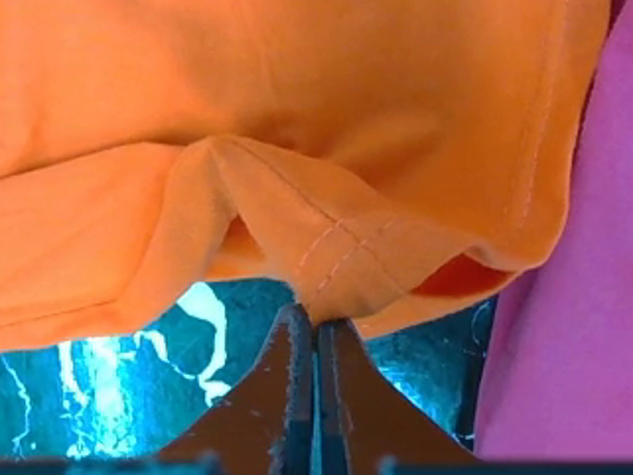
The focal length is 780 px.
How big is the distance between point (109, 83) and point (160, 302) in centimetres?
7.1

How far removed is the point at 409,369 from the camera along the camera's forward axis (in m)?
0.251

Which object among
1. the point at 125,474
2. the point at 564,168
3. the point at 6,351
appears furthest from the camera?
the point at 6,351

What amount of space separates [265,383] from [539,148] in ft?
0.423

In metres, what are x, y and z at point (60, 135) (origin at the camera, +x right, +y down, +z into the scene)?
(-0.082, -0.033, 0.247)

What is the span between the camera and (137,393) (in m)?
0.259

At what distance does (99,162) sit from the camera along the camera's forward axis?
0.244 meters

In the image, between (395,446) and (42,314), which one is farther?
(42,314)

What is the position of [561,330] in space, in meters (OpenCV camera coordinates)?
(0.063, 0.024, 0.198)

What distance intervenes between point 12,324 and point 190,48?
0.341ft

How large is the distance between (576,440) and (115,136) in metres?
0.165

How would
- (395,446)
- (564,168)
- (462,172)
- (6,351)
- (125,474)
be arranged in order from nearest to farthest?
1. (125,474)
2. (395,446)
3. (564,168)
4. (462,172)
5. (6,351)

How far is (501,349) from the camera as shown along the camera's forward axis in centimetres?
23.0

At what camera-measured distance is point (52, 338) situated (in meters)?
0.247

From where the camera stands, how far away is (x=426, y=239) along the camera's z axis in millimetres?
171

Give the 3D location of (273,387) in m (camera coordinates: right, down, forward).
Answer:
(-0.006, 0.020, 0.103)

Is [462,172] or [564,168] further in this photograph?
[462,172]

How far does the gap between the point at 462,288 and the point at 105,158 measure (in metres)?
0.120

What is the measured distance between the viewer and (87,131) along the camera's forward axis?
0.247 m

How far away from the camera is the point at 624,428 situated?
20.8 centimetres

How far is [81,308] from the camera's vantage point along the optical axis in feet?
0.801

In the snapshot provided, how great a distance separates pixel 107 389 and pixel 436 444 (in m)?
0.197
